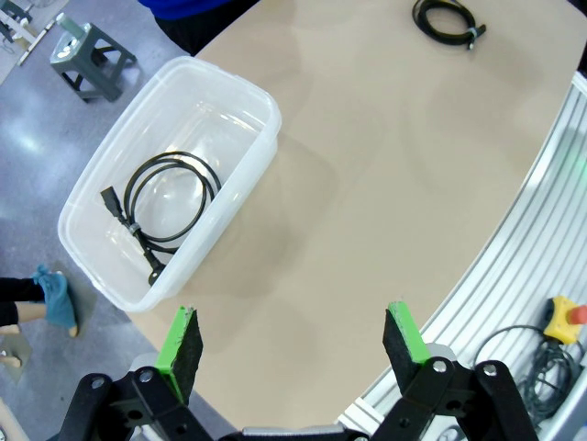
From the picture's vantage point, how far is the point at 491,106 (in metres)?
0.47

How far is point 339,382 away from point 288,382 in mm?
73

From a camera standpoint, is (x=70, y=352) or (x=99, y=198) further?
(x=70, y=352)

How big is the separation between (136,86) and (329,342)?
5.996ft

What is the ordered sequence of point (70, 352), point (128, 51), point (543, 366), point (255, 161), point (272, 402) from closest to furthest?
point (255, 161)
point (272, 402)
point (543, 366)
point (70, 352)
point (128, 51)

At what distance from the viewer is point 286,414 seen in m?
0.43

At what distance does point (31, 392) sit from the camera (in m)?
1.43

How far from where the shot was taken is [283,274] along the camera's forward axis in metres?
0.47

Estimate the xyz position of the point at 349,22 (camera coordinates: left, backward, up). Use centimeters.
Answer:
(-10.7, -53.3, 38.1)

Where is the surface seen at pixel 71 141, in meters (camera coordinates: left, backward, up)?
(1.358, -1.681, 0.528)

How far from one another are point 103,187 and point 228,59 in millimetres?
318

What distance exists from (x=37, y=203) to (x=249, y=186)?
1.94 meters

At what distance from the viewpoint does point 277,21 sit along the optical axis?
55.4cm

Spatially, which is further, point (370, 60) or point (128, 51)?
point (128, 51)

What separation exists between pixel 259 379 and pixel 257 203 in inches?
10.29

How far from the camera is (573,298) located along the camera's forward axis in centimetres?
52.4

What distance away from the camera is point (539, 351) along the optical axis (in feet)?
1.68

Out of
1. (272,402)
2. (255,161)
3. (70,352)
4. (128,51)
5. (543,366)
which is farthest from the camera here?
(128,51)

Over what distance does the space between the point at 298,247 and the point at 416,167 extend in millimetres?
214

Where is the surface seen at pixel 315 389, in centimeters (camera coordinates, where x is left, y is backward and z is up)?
(-3.4, -43.6, -23.1)

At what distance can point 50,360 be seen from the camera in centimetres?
144.9

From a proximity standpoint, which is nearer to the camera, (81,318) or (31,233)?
(81,318)

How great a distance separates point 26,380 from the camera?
1.45 metres
